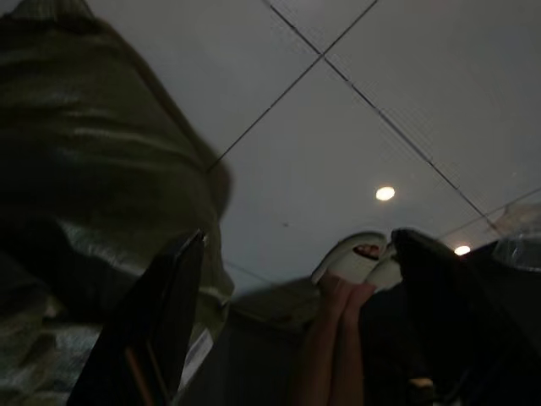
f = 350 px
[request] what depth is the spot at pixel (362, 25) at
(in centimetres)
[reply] 47.9
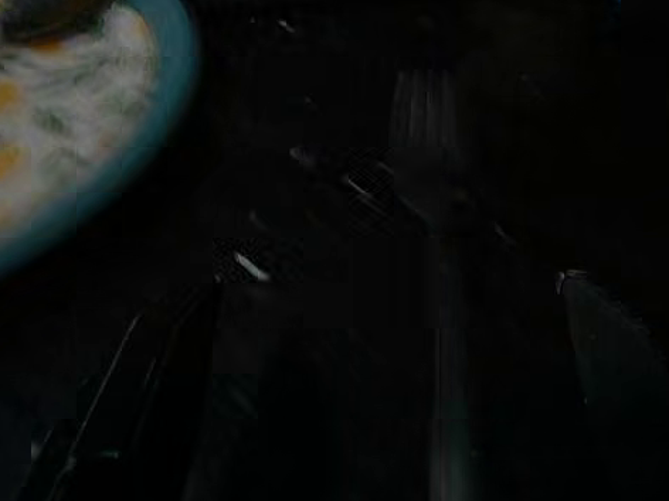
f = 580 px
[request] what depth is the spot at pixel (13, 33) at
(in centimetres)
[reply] 19.1
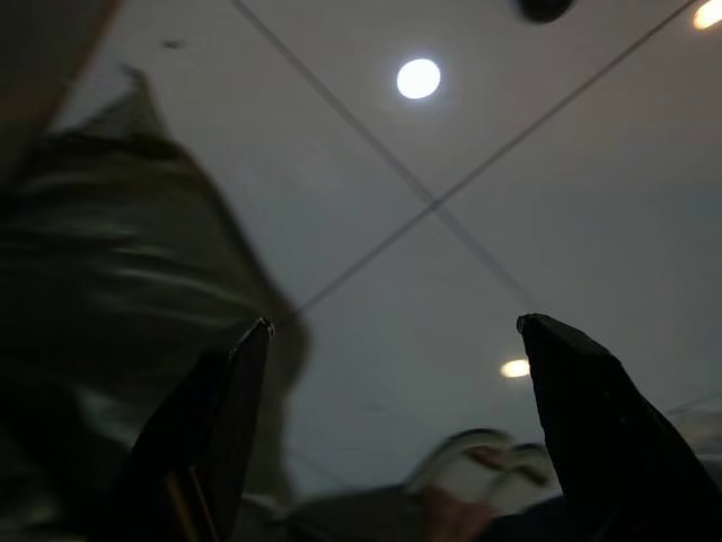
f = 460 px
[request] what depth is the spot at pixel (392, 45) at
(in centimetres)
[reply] 51.2
